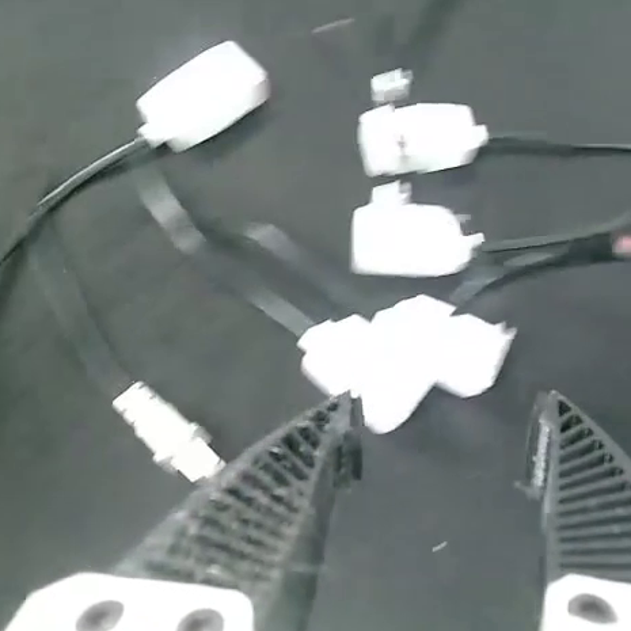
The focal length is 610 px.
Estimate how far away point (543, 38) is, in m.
0.351
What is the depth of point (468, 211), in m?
0.314
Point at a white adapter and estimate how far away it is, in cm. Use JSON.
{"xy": [200, 94], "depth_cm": 29.9}
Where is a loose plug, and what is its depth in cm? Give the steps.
Pixel: (166, 429)
Edges: (152, 454), (181, 416)
Size in pixels = sqrt((181 - 152)^2 + (454 - 416)^2) = 48 px
True size ≈ 2.0 cm
Distance from the camera = focal length * true size / size in pixels = 610 * 2.0 / 48 = 25.4 cm
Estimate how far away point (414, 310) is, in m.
0.281
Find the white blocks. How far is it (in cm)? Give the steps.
Pixel: (406, 239)
Edges: (350, 230), (463, 230)
Size in pixels = 463 - 350 = 113 px
True size ≈ 5.7 cm
Distance from the camera = focal length * true size / size in pixels = 610 * 5.7 / 113 = 30.8 cm
